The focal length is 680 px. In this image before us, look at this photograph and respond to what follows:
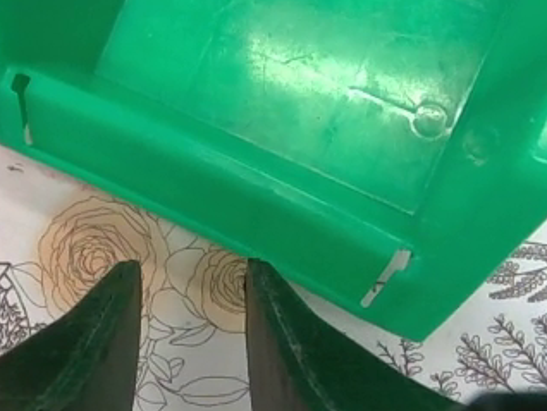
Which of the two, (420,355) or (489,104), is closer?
(489,104)

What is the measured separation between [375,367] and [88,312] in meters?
0.047

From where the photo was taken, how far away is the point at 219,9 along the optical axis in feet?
0.622

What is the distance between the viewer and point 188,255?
192 mm

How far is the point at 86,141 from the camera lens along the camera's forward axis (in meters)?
0.151

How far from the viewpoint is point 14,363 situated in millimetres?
86

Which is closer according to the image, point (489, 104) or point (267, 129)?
point (489, 104)

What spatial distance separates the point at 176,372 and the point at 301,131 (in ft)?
0.252

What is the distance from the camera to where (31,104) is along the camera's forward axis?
0.485 ft

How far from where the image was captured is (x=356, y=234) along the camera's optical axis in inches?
5.58

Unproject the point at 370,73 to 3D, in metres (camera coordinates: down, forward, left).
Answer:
(-0.036, 0.185, -0.026)

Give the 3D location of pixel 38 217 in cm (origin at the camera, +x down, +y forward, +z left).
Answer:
(0.4, 19.7, 7.1)

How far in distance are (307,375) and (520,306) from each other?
11.4 centimetres

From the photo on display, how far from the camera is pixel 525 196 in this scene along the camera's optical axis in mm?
112

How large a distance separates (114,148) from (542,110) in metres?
0.087

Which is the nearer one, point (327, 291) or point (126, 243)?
point (327, 291)

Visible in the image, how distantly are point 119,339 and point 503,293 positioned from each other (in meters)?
0.114

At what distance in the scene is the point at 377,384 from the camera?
8.3 cm

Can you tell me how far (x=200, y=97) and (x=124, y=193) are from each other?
0.154 ft

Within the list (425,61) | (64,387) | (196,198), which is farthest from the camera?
(425,61)

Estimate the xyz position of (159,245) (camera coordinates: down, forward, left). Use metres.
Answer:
(0.011, 0.193, 0.033)

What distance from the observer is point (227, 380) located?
19.1 cm

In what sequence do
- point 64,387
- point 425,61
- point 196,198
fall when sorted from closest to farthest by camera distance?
1. point 64,387
2. point 196,198
3. point 425,61
